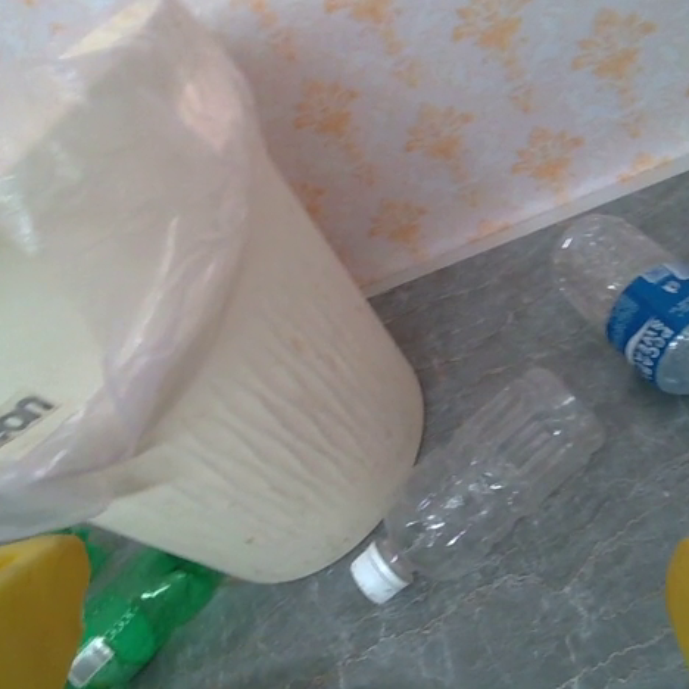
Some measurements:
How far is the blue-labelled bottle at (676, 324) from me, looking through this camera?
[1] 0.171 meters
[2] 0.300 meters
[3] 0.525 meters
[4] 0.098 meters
[2] 0.300 meters

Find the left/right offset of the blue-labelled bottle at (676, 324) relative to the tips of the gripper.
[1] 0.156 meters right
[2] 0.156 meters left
[1] 0.156 meters right

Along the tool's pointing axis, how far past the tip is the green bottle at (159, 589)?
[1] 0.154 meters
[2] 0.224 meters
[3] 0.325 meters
[2] 0.224 meters

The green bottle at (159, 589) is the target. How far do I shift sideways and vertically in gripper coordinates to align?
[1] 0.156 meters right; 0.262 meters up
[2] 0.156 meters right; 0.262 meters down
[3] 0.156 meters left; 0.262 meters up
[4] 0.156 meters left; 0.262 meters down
[4] 0.156 meters left; 0.262 meters down

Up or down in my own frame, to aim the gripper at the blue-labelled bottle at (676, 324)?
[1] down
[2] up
[1] down

